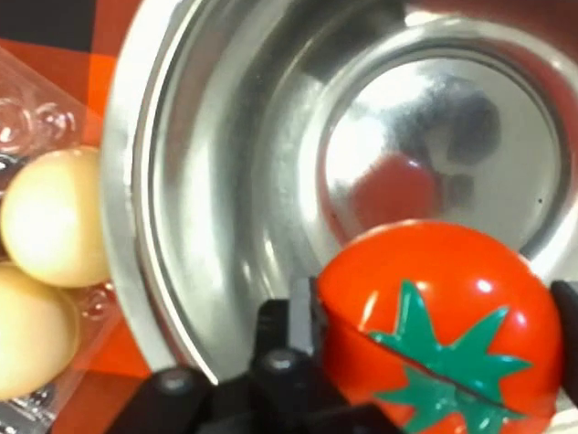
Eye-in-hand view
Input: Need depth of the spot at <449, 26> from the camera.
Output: 0.221 metres
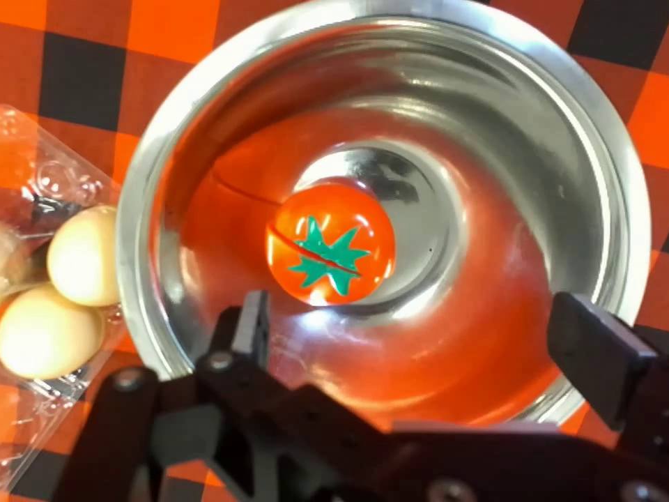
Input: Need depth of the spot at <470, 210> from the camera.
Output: 0.248 metres
